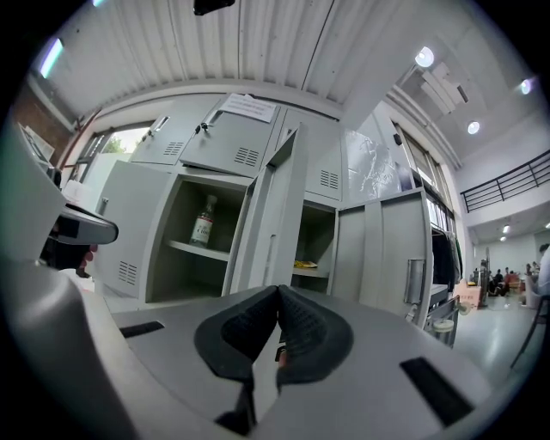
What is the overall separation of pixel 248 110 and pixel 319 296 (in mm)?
643

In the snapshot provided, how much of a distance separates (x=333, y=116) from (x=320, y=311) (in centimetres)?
184.1

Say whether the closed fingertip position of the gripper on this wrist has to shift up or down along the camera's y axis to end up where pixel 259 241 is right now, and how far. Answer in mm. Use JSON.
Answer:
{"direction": "up", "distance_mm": 23}

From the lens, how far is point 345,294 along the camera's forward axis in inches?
11.98

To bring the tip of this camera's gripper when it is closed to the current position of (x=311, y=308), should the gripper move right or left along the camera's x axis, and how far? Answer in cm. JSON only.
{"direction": "right", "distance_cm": 2.8}

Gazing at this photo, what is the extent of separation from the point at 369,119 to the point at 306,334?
257.8 cm

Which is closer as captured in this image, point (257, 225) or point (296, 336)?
point (296, 336)

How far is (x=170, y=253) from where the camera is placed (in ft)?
1.203

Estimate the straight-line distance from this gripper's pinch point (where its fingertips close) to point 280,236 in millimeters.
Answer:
42

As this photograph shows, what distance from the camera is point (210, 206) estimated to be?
474mm

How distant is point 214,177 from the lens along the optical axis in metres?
0.368

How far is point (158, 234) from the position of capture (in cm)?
31.4

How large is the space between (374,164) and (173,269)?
107.0 centimetres

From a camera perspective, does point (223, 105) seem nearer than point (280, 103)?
Yes

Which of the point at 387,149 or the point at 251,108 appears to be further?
the point at 387,149

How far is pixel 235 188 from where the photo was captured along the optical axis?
39.5cm

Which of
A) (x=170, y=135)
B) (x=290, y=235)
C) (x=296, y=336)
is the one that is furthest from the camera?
(x=170, y=135)

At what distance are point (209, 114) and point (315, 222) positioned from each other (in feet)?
2.275

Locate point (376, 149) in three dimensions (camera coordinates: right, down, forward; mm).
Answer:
(625, -457, 640)

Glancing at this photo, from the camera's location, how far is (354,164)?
55.2 cm

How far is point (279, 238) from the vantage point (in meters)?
0.121

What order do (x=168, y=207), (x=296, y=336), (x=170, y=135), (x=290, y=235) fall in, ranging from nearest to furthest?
(x=296, y=336) → (x=290, y=235) → (x=168, y=207) → (x=170, y=135)

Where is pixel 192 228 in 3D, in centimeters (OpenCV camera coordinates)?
(-34.5, 2.7, 47.5)

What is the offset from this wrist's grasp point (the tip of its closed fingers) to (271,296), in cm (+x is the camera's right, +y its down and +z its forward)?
(0.2, 0.8, -0.9)

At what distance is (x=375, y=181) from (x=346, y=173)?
26.0 cm

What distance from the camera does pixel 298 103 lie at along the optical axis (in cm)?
116.0

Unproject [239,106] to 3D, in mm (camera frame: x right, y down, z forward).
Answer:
(-161, -486, 429)
